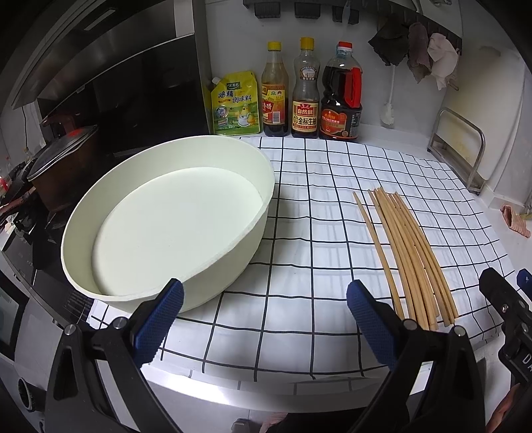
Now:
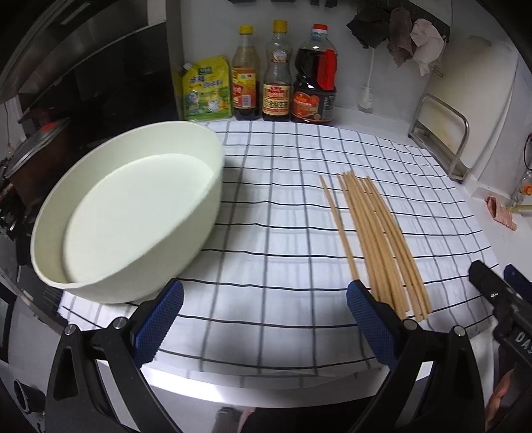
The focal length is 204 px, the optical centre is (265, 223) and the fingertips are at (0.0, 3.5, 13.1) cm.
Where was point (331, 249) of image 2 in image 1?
[369, 262]
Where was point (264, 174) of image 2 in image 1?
[301, 190]
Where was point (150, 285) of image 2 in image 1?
[200, 299]
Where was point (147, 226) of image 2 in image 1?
[190, 240]
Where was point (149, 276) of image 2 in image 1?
[202, 290]
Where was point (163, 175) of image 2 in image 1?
[202, 188]
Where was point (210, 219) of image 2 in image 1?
[261, 235]
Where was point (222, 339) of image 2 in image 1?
[276, 349]
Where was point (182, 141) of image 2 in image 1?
[219, 155]
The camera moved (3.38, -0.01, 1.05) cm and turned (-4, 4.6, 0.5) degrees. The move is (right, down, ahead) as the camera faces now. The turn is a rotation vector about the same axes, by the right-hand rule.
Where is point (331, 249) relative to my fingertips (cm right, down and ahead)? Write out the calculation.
Same point in image 1: (369, 262)
Lens distortion: too large to triangulate
Estimated depth ≈ 22.3 cm
Right of the camera ≈ 7.5 cm
Down from the camera ≈ 3.0 cm
Offset = (right, down, depth) − fingertips = (7.5, 3.0, 22.3) − (0.0, 3.5, 13.1) = (7.5, -0.5, 9.2) cm
Between the fingers? no
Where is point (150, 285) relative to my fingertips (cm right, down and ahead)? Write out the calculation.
Same point in image 1: (200, 299)
Lens distortion: too large to triangulate
Estimated depth ≈ 15.5 cm
Right of the camera ≈ -10.3 cm
Down from the camera ≈ 5.5 cm
Offset = (right, down, depth) − fingertips = (-10.3, 5.5, 15.5) − (0.0, 3.5, 13.1) = (-10.3, 2.0, 2.4) cm
Between the fingers? no
